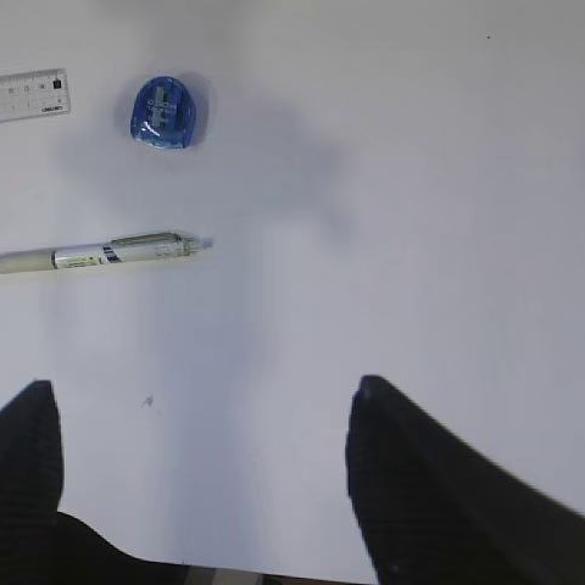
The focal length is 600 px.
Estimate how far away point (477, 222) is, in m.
0.34
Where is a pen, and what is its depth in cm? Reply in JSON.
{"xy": [163, 244], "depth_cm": 36.2}
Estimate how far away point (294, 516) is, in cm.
35.7
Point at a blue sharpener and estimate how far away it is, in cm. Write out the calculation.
Position in the image: (163, 109)
Edge pixels: (156, 147), (173, 78)
Span in the image = √((173 − 156)² + (147 − 78)²) = 71 px
Physical span ≈ 4.1 cm
Distance from the camera = focal length × physical span ÷ span in the image = 600 × 4.1 ÷ 71 = 34.6 cm
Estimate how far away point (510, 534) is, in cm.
6.8
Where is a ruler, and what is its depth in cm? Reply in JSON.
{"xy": [37, 94], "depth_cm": 38.5}
